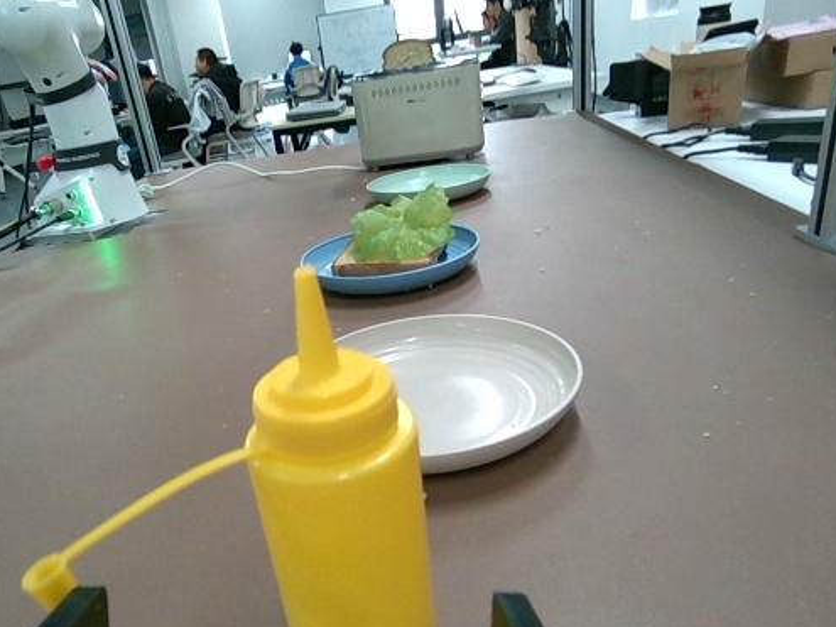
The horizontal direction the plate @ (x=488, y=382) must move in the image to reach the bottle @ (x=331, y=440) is left.
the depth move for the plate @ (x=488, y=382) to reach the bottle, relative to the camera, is closer
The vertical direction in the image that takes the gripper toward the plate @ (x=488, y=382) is up.
